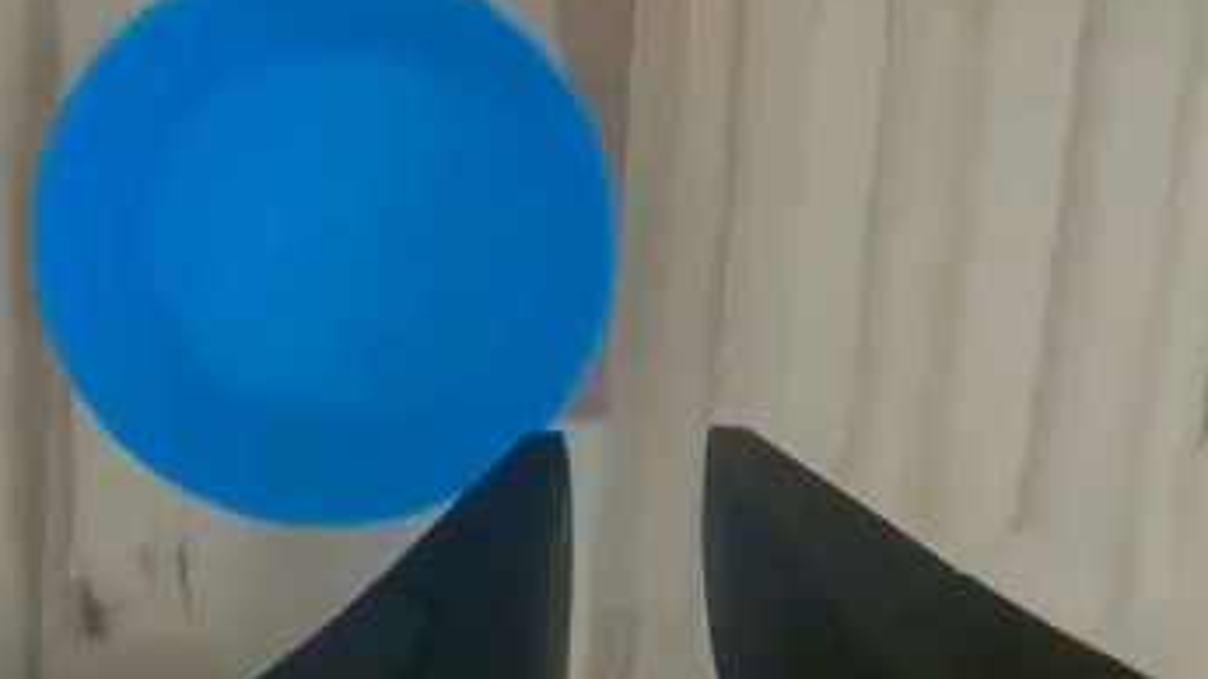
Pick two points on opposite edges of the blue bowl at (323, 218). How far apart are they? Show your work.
True span: about 13.8 cm
Opposite edges: (33, 238), (611, 238)
Span in the image = 611 - 33 = 578 px
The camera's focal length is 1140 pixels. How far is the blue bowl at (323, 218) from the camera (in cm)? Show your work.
Depth = focal length * true span / span in the image = 1140 * 13.8 / 578 = 27.2 cm
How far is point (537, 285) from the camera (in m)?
0.283
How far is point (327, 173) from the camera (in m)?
0.277
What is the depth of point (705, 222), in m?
0.285
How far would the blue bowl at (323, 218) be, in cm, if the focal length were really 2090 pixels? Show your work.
Depth = focal length * true span / span in the image = 2090 * 13.8 / 578 = 49.9 cm
